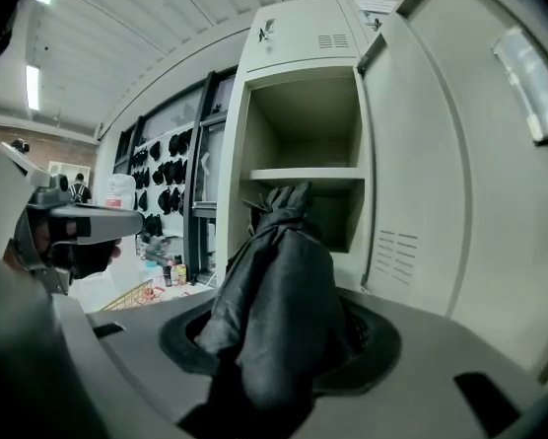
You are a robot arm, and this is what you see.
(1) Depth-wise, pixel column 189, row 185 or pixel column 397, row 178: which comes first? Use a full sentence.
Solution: In the depth comparison of pixel column 189, row 185 and pixel column 397, row 178, the closer one is pixel column 397, row 178.
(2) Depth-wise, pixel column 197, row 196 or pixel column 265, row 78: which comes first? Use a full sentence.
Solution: In the depth comparison of pixel column 197, row 196 and pixel column 265, row 78, the closer one is pixel column 265, row 78.
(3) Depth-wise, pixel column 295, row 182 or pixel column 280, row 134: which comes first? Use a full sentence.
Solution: In the depth comparison of pixel column 295, row 182 and pixel column 280, row 134, the closer one is pixel column 295, row 182.
